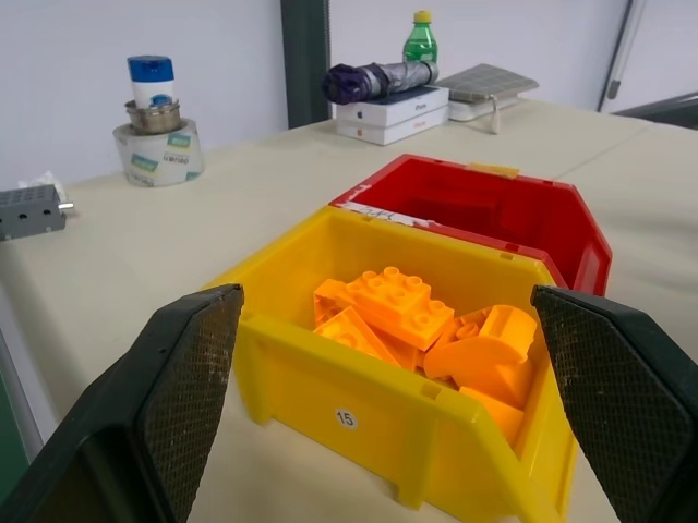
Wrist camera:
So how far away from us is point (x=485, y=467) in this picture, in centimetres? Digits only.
15.0
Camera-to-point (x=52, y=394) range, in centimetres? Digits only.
24.4
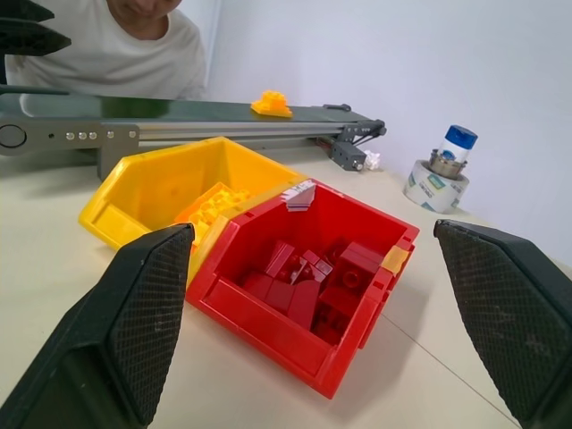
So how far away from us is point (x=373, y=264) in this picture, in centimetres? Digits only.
27.9
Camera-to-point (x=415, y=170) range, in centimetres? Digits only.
61.6
